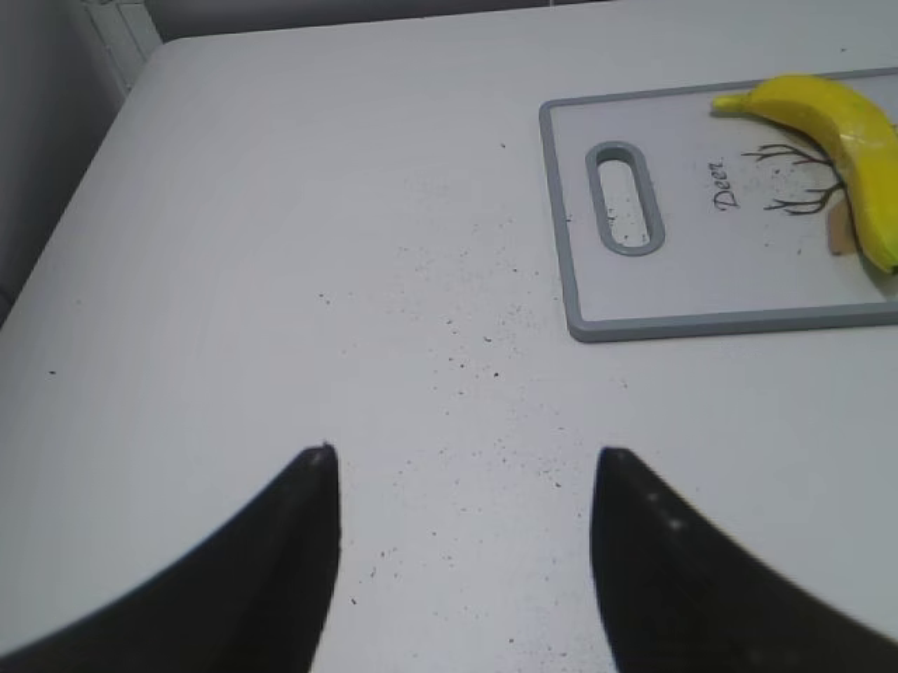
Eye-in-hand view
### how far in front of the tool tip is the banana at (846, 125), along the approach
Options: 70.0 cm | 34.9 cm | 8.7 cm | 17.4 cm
34.9 cm

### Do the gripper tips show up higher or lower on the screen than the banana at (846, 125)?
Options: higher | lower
lower

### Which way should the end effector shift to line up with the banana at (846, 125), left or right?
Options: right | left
right

